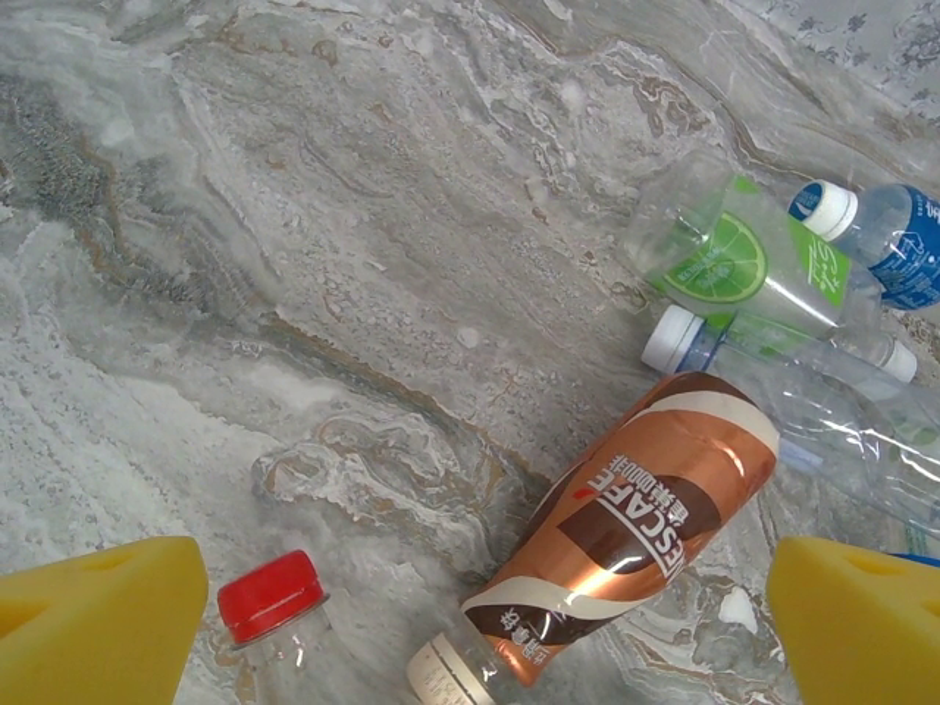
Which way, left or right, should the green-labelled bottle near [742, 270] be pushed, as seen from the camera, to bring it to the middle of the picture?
left

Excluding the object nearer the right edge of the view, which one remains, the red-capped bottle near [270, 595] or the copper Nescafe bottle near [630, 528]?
the red-capped bottle

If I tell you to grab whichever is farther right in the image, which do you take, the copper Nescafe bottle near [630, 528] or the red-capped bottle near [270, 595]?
the copper Nescafe bottle

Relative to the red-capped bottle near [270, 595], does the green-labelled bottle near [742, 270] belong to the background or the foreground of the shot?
the background

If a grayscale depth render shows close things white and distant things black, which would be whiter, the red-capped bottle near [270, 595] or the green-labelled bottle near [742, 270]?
the red-capped bottle

